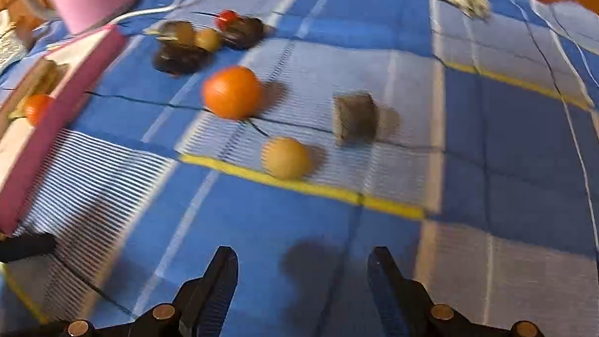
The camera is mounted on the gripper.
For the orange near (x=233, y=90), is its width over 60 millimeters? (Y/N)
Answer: N
